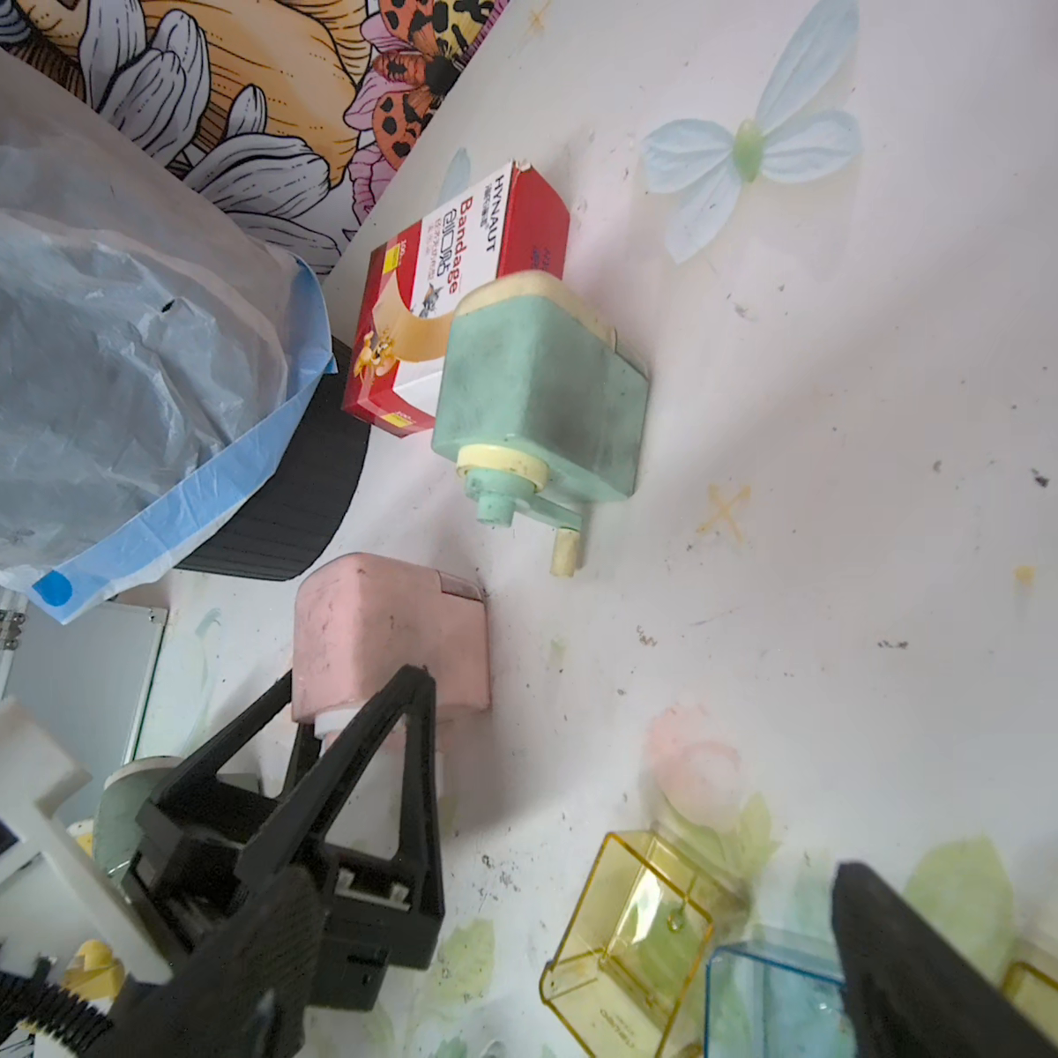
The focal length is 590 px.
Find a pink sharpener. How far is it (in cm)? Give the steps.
Pixel: (383, 614)
Endpoints: (294, 649), (487, 639)
Size in pixels = √((487 - 294)² + (649 - 639)²) = 193 px
Actual size ≈ 8.5 cm
Depth = focal length × actual size / size in pixels = 590 × 8.5 / 193 = 26.0 cm
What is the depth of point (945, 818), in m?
0.167
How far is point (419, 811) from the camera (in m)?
0.204
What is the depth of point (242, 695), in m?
0.464
